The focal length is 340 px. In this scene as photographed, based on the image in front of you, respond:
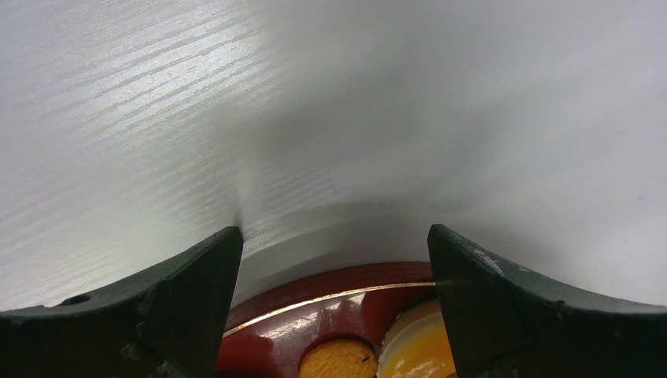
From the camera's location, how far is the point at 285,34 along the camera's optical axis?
12.1 cm

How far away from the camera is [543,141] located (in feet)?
0.49

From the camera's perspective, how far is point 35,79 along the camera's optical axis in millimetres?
117

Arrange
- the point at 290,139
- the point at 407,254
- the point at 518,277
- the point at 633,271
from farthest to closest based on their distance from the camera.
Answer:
the point at 633,271
the point at 407,254
the point at 290,139
the point at 518,277

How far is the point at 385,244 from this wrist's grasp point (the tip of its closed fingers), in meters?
0.03

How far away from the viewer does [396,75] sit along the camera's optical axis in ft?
0.43

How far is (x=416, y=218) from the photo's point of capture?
0.16 metres

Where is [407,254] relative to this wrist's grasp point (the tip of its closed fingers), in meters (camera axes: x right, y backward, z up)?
(0.035, -0.016, -0.013)

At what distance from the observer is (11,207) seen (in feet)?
0.43

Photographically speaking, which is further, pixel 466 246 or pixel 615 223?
pixel 615 223

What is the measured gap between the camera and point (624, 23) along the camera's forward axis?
0.14m

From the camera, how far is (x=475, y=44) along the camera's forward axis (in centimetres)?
13.1

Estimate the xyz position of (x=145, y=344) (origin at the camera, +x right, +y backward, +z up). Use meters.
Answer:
(-0.043, -0.074, -0.034)

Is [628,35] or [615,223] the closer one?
[628,35]

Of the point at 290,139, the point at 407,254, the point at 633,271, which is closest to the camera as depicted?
the point at 290,139

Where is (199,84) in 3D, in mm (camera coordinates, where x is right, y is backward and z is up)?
(-51, -124, 39)

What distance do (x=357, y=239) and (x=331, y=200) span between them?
0.02m

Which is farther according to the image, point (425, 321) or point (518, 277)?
point (425, 321)

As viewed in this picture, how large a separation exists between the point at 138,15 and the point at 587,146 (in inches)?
7.53

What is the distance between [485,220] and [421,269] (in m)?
0.04

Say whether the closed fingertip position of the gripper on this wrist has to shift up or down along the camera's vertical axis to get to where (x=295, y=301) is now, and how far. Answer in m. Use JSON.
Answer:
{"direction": "down", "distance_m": 0.032}

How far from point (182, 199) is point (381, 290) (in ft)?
0.32

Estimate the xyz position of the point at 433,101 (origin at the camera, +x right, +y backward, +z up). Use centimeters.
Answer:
(3.8, -13.8, 3.6)

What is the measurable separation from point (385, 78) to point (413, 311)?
10.5cm

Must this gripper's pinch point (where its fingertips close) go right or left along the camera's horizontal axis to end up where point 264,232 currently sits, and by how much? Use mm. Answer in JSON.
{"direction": "left", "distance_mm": 31}

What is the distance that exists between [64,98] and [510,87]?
0.17 m

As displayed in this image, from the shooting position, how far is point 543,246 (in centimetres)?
17.5
